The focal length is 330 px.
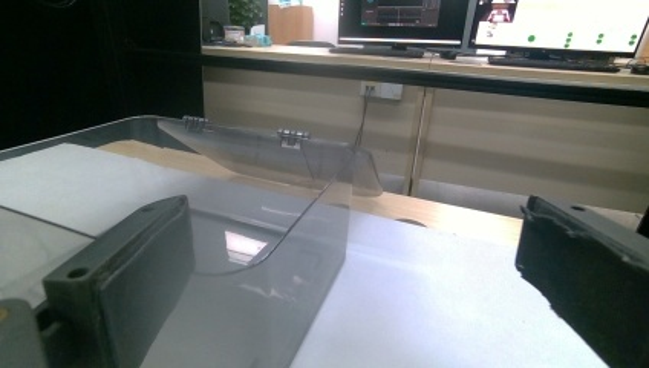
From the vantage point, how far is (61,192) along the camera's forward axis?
27.4 centimetres

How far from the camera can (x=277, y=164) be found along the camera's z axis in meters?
0.308

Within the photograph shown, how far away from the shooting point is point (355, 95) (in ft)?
4.640

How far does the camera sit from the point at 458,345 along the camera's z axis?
217 mm

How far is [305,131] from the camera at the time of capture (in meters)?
1.578

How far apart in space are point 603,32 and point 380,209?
146.5 cm

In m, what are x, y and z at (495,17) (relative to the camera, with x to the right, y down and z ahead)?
(0.735, -0.711, 1.407)

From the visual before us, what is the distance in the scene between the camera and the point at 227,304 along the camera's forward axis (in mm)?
146

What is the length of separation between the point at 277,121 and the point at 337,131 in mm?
304

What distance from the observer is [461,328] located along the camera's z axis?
0.229 meters

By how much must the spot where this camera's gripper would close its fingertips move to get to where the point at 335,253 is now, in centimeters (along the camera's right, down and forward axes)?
(0.1, 4.4, 13.8)

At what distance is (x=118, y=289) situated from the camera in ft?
0.197

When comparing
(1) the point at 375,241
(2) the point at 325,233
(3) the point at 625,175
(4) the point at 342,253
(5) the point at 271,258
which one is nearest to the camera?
(5) the point at 271,258

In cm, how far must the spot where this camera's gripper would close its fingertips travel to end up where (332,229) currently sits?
11.9

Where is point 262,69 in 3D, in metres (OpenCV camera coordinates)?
(-0.211, -0.397, 1.151)

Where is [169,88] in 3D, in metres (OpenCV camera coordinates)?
(-0.617, -0.384, 1.323)

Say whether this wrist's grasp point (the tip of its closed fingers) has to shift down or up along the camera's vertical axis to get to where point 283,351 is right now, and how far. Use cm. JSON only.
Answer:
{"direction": "down", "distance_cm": 8.6}

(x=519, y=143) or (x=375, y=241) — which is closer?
(x=375, y=241)

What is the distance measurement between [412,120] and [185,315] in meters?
1.356

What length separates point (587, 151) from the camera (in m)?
1.225

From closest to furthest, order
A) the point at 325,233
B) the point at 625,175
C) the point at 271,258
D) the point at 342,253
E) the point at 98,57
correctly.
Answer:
the point at 271,258
the point at 325,233
the point at 342,253
the point at 625,175
the point at 98,57

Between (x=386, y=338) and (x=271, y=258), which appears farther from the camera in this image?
(x=386, y=338)

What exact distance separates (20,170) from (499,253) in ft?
1.311

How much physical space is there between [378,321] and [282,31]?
178.90 inches

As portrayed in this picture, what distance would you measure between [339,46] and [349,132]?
51.2 cm

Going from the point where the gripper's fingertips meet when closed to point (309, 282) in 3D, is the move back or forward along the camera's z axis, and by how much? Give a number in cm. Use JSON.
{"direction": "forward", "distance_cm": 9.0}

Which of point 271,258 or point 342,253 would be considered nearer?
point 271,258
